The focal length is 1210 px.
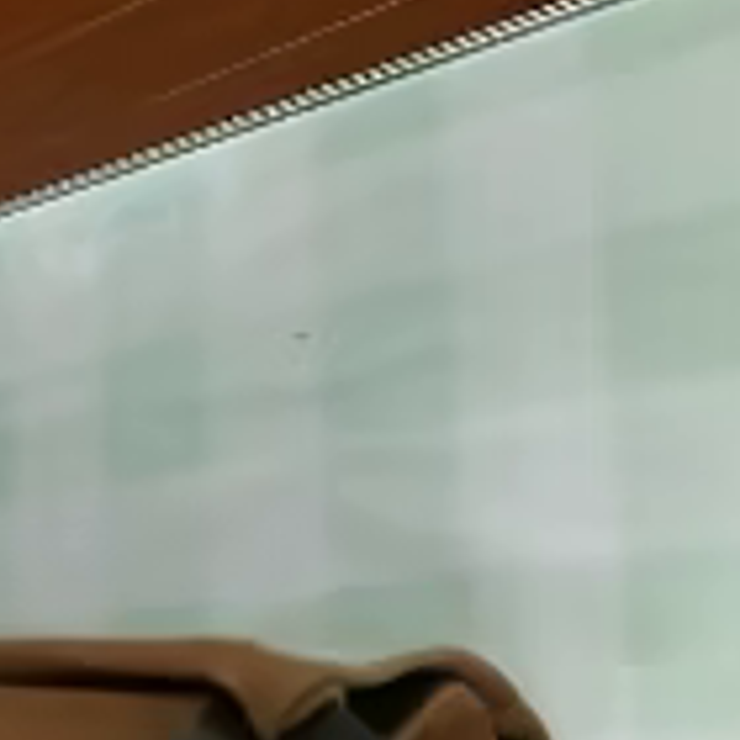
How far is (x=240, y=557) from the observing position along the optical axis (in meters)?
0.338

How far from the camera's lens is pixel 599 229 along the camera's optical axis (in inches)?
12.27

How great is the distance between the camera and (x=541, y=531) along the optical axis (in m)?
0.302

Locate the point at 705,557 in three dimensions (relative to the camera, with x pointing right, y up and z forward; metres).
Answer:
(0.077, -0.043, 0.283)

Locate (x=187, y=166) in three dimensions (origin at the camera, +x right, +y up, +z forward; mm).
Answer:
(-56, 62, 375)

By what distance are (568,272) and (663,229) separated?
0.024 metres

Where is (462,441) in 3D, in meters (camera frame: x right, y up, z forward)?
(0.024, -0.019, 0.316)

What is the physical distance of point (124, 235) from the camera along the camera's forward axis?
382 mm

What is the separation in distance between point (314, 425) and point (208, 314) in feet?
0.168

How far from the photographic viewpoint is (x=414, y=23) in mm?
335

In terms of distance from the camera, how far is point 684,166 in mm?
306

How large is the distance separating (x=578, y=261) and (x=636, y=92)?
0.143 ft

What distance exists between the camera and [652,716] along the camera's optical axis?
0.921 ft

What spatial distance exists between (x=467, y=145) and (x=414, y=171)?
0.016 meters

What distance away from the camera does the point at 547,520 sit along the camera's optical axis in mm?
302

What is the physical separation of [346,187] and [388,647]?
12.9 cm

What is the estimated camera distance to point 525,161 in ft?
1.065

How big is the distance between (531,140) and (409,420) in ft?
0.258
